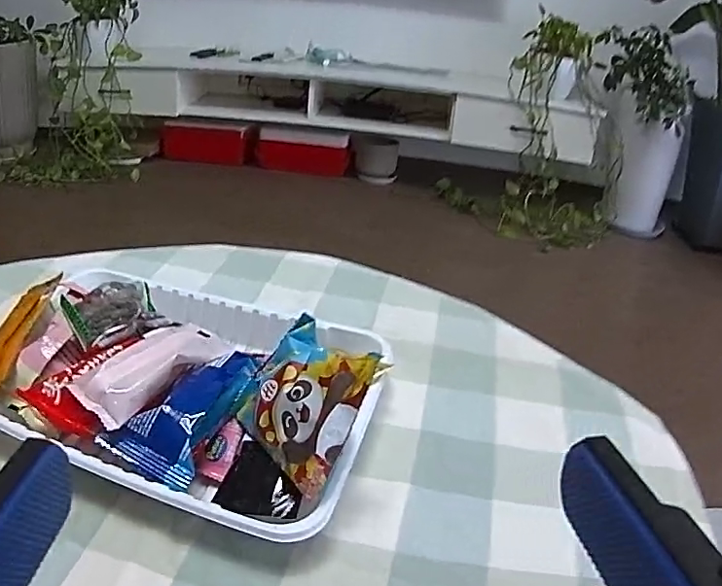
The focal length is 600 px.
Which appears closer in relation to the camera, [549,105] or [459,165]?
[549,105]

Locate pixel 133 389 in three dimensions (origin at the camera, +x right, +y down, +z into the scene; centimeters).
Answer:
(-12.3, 5.3, 30.6)

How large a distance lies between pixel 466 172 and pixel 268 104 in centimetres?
77.6

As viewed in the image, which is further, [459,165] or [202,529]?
[459,165]

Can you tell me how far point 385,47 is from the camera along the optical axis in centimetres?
206.7

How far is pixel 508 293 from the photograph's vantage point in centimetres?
153.8

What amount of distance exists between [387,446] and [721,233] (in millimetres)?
2012

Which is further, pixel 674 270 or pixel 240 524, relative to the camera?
pixel 674 270

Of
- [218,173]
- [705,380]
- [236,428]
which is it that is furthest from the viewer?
[218,173]

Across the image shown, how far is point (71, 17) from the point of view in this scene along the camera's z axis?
201.9cm

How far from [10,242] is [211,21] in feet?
3.73

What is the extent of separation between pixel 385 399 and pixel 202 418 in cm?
14.3

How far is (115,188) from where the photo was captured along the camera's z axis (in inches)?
75.22

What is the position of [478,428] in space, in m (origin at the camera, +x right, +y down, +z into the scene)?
(0.080, 0.091, 0.391)

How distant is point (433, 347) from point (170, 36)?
2066mm

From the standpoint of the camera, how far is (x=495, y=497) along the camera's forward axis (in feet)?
1.11

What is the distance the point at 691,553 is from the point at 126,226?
5.767ft

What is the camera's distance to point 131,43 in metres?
2.08

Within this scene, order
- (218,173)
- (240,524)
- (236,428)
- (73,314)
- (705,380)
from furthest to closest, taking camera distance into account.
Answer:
(218,173) → (705,380) → (73,314) → (236,428) → (240,524)

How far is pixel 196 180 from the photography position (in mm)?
2015

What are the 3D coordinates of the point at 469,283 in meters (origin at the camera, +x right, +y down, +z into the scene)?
(0.287, -0.025, 1.561)

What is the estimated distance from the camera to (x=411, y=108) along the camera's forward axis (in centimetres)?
208.0

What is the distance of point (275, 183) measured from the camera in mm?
2043
